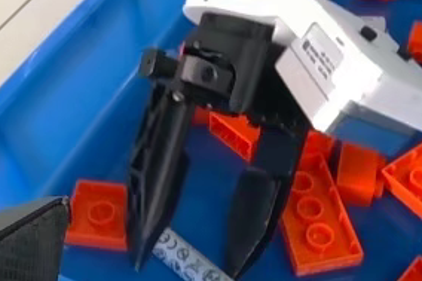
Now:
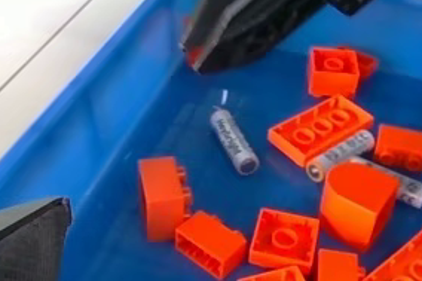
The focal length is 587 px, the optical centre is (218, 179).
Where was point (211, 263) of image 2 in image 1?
[241, 145]
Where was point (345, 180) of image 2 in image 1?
hidden
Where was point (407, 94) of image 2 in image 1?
out of view
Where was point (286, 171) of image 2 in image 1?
hidden
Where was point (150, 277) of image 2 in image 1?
hidden
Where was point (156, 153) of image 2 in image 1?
hidden
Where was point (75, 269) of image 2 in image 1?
[115, 144]
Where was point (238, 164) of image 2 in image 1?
hidden
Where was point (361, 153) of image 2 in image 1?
hidden
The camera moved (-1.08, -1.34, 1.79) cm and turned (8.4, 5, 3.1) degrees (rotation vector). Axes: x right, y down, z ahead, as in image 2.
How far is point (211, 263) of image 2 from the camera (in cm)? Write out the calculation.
Same point in image 1: (241, 145)
Lens distortion: small
Corrected for the turn = (241, 145) rotated by (-8.4, -5, -3.1) degrees = (190, 231)
Shift in y = 231 - 263 = -32 px
Pixels from centre = 231 - 179 = 52 px
Depth = (focal length * move down - pixels from centre * move ahead) / shift = (587 * (-1.34) - 52 * 1.79) / (-32) = (-786.58 - 93.08) / (-32) = -879.66 / (-32) = 27.5 cm
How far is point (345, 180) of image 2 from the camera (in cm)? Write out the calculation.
Same point in image 1: hidden, so can't triangulate
Depth ≈ 28.3 cm
